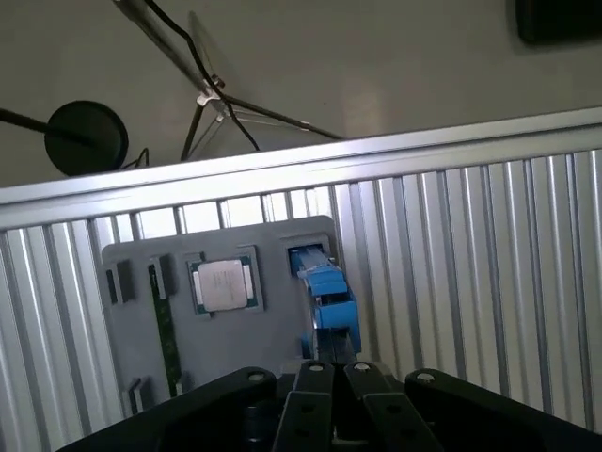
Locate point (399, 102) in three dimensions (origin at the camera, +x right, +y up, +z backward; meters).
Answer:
(0.304, 0.397, -1.142)

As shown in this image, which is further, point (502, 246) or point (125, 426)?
point (502, 246)

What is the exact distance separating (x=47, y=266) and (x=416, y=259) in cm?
33.9

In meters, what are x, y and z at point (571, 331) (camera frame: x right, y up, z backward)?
(0.257, -0.095, -0.349)

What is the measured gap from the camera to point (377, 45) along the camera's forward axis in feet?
3.71

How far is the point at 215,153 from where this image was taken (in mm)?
1098

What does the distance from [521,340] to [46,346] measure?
0.45m

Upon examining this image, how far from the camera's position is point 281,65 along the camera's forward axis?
1.13 metres

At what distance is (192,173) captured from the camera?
33.6 cm

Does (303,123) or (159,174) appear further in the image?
(303,123)

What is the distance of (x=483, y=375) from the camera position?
0.35m

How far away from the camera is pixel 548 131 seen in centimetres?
34.2

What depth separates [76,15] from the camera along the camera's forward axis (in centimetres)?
111.0

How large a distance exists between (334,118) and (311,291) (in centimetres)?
102.8

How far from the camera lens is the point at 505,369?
1.151 ft

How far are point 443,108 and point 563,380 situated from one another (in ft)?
3.18

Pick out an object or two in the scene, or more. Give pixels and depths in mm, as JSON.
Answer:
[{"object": "grey holder tray", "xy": [264, 239], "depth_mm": 331}, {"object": "square chip", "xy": [225, 284], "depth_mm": 320}, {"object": "disk", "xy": [325, 297], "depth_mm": 186}]
